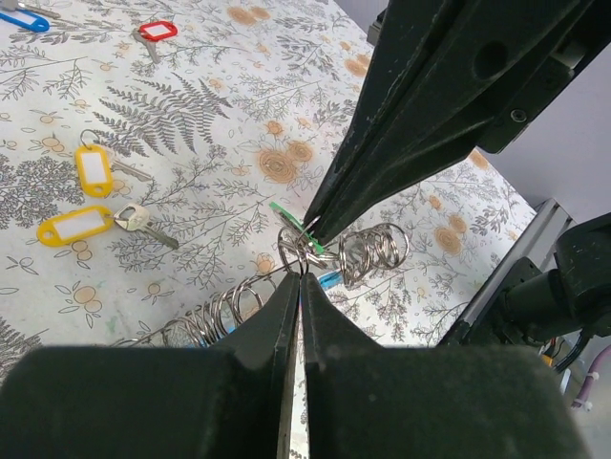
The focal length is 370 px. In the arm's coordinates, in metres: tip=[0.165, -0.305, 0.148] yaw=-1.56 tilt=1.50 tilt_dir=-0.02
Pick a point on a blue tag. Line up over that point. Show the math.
Blue tag: at (23, 19)
Going straight down, the gripper lands at: (210, 369)
Error right in the image ~ -0.219 m
Error up in the image ~ 0.283 m
Image right, in the arm's axes = (cos(yaw), sin(yaw)) = (cos(-1.56), sin(-1.56)) = (0.011, -1.000)
Image up, in the arm's axes = (-sin(yaw), cos(yaw)) = (1.000, 0.011)
Move = error right * image right + error up * image up = -0.219 * (0.011, -1.000) + 0.283 * (1.000, 0.011) = (0.281, 0.222) m
New position = tip + move = (0.165, -0.305) + (0.281, 0.222) = (0.446, -0.083) m
Length of the move = sqrt(0.281**2 + 0.222**2) = 0.358 m
Lined up before the move (within 0.02 m)? 0.358 >= 0.02, so no
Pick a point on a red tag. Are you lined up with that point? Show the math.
Red tag: at (158, 32)
Going straight down, the gripper lands at: (210, 369)
Error right in the image ~ -0.116 m
Error up in the image ~ 0.348 m
Image right, in the arm's axes = (cos(yaw), sin(yaw)) = (cos(-1.56), sin(-1.56)) = (0.011, -1.000)
Image up, in the arm's axes = (-sin(yaw), cos(yaw)) = (1.000, 0.011)
Move = error right * image right + error up * image up = -0.116 * (0.011, -1.000) + 0.348 * (1.000, 0.011) = (0.347, 0.120) m
New position = tip + move = (0.165, -0.305) + (0.347, 0.120) = (0.512, -0.185) m
Length of the move = sqrt(0.347**2 + 0.120**2) = 0.367 m
Lined up (within 0.02 m)? 0.367 >= 0.02, so no
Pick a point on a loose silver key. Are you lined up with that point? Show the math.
Loose silver key: at (143, 221)
Going straight down, the gripper lands at: (210, 369)
Error right in the image ~ -0.069 m
Error up in the image ~ 0.103 m
Image right, in the arm's axes = (cos(yaw), sin(yaw)) = (cos(-1.56), sin(-1.56)) = (0.011, -1.000)
Image up, in the arm's axes = (-sin(yaw), cos(yaw)) = (1.000, 0.011)
Move = error right * image right + error up * image up = -0.069 * (0.011, -1.000) + 0.103 * (1.000, 0.011) = (0.102, 0.070) m
New position = tip + move = (0.165, -0.305) + (0.102, 0.070) = (0.267, -0.235) m
Length of the move = sqrt(0.102**2 + 0.070**2) = 0.124 m
Lined up (within 0.02 m)? 0.124 >= 0.02, so no
